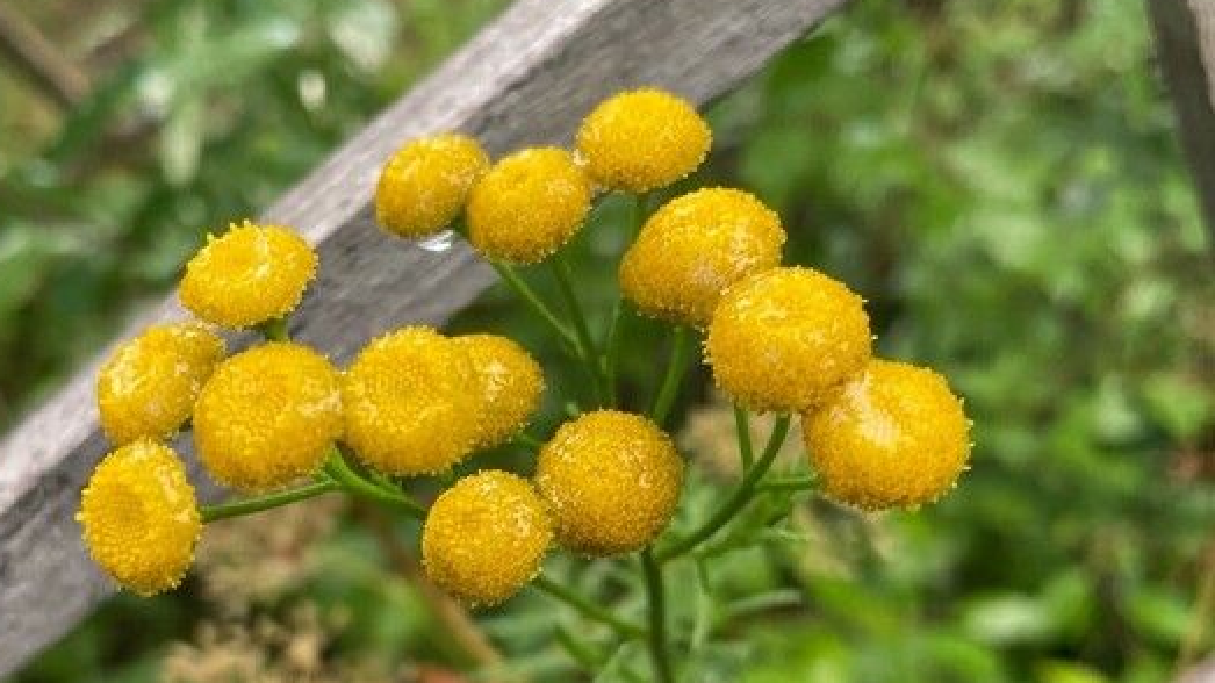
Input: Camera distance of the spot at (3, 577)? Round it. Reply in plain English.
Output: I'd estimate 16 cm.
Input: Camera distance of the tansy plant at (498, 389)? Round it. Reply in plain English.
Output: I'd estimate 15 cm.
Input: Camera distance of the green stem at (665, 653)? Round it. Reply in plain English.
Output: I'd estimate 17 cm.
